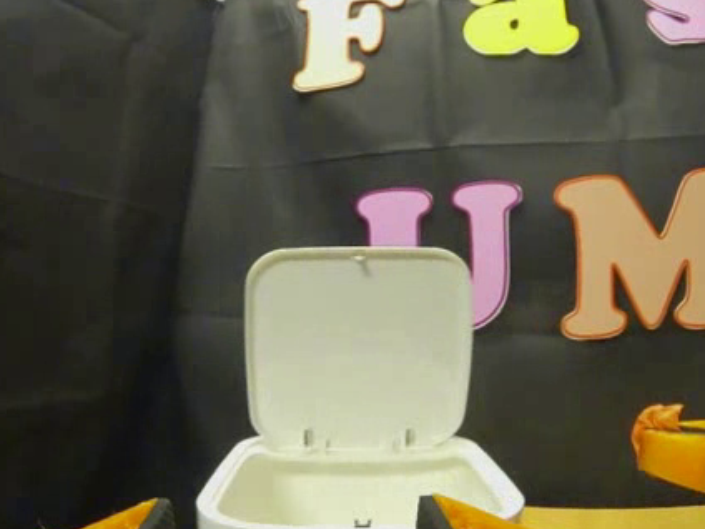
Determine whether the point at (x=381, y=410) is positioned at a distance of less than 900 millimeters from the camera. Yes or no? yes
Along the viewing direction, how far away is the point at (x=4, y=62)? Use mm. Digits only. 573
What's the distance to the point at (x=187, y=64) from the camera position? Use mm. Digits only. 1057
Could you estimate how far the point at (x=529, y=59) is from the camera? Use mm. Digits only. 891
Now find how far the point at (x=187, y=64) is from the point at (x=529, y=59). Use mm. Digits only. 732
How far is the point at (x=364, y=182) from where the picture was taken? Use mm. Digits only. 1029
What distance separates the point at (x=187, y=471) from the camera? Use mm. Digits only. 1028
